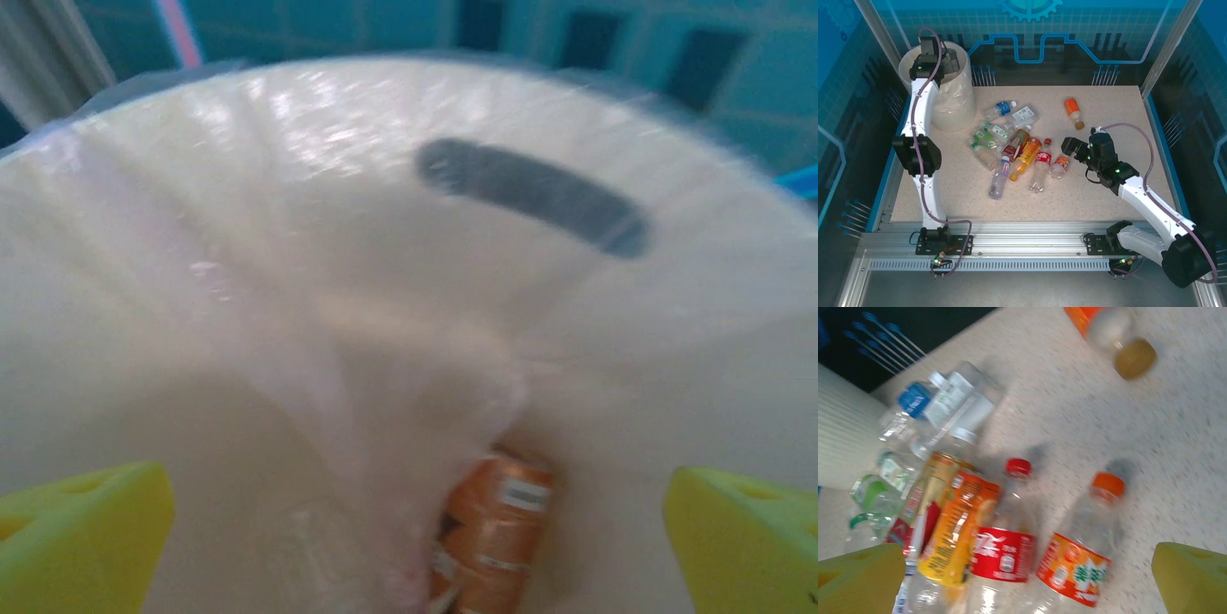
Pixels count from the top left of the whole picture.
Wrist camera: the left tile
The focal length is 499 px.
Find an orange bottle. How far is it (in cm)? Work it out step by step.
Location: (492, 531)
Edges: (441, 527), (536, 548)
Span in the image = sqrt((536 - 441)^2 + (548 - 527)^2) = 97 px
Real span ≈ 5.4 cm
Distance from the camera = focal length * real span / span in the image = 499 * 5.4 / 97 = 27.8 cm
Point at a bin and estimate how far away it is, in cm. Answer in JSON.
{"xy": [255, 256], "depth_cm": 20.6}
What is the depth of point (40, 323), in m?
0.160
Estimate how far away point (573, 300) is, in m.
0.192
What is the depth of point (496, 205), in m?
0.186
